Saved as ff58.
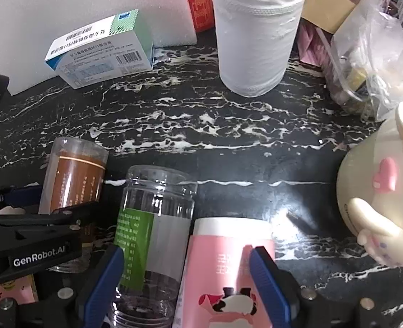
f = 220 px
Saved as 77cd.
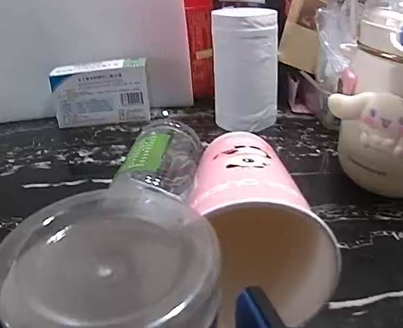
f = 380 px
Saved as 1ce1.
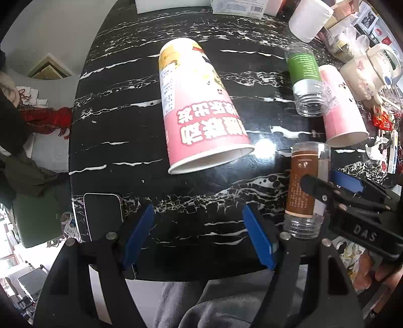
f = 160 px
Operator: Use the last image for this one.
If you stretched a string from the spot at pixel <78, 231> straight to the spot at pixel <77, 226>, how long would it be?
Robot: 1.0 centimeters
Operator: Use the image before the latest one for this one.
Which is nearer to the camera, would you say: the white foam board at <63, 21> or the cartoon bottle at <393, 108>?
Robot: the cartoon bottle
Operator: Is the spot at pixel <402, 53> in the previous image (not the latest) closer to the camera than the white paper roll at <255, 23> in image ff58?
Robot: no
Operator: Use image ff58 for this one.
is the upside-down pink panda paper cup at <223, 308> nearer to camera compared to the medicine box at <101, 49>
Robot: yes
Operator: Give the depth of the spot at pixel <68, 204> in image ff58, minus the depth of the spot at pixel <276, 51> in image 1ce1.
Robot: -6.1 centimeters
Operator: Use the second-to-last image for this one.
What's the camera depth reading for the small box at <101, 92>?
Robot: 44.8 centimeters
